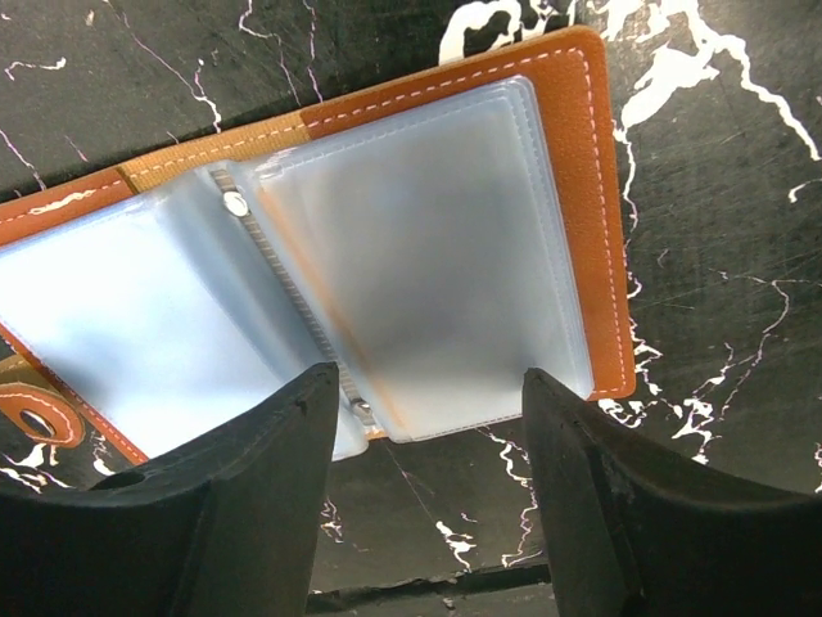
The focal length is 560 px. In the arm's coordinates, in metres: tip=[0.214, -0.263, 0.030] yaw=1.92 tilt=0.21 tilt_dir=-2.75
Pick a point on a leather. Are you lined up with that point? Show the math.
Leather: at (556, 58)
Going straight down, the gripper lands at: (426, 380)
Gap right in the picture ≈ 0.024 m
Gap up in the picture ≈ 0.082 m
Picture right, in the arm's axes = (cos(yaw), sin(yaw)) = (cos(1.92), sin(1.92)) = (-0.342, 0.940)
Picture up, in the arm's axes = (-sin(yaw), cos(yaw)) = (-0.940, -0.342)
Move = gap right * picture right + gap up * picture up = 0.024 * (-0.342, 0.940) + 0.082 * (-0.940, -0.342) = (-0.085, -0.005) m
Target = tip + move = (0.214, -0.263) + (-0.085, -0.005) = (0.129, -0.268) m
Distance to move = sqrt((-0.085)^2 + (-0.005)^2) = 0.085 m
Lined up (within 0.02 m)? 0.085 >= 0.02, so no
